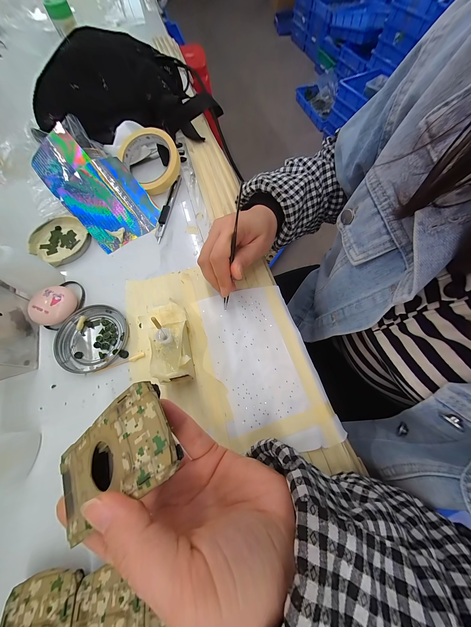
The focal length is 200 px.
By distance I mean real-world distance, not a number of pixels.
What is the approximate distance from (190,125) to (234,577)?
538 millimetres

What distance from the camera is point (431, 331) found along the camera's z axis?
0.167 metres

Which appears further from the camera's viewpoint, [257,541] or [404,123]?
[404,123]

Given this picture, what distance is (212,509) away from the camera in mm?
123

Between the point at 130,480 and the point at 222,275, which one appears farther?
the point at 222,275

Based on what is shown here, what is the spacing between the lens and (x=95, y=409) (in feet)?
0.684

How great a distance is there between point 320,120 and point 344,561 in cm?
244.0

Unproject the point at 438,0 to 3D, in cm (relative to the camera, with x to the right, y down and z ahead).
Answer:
(109.7, -169.6, 107.3)

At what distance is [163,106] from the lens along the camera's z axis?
0.345 meters

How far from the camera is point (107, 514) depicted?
0.286 feet

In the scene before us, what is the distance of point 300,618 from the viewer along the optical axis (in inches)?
2.93

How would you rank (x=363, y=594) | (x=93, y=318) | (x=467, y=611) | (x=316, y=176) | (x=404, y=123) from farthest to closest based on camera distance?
1. (x=316, y=176)
2. (x=93, y=318)
3. (x=404, y=123)
4. (x=467, y=611)
5. (x=363, y=594)

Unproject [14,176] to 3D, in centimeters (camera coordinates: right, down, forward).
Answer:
(-37.6, -23.4, 33.8)

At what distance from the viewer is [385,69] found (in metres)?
1.343

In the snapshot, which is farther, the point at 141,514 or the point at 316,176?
the point at 316,176

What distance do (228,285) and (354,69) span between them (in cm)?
257.5

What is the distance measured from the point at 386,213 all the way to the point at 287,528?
0.814ft

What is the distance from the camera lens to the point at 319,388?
8.53 inches

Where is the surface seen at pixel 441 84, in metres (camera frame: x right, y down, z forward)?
(0.150, -0.167, 0.144)

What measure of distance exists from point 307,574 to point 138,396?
106 millimetres

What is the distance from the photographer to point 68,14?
1.415ft

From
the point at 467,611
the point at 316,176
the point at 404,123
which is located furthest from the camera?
the point at 316,176

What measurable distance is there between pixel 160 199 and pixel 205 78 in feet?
5.131
